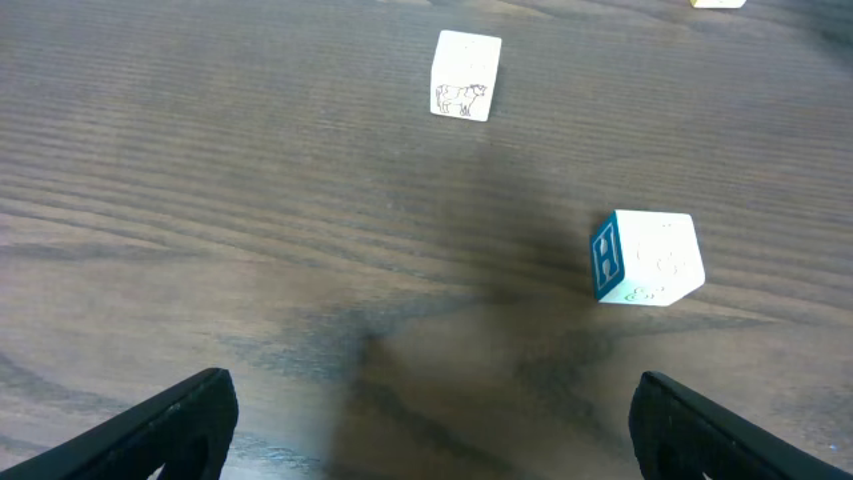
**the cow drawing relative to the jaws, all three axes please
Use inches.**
right 0.4 / up 1.7 / forward 6.0

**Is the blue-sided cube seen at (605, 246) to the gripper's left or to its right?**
right

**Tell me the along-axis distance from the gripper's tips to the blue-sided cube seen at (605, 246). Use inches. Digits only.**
3.5

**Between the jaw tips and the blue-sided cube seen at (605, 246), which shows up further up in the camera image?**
the blue-sided cube seen at (605, 246)

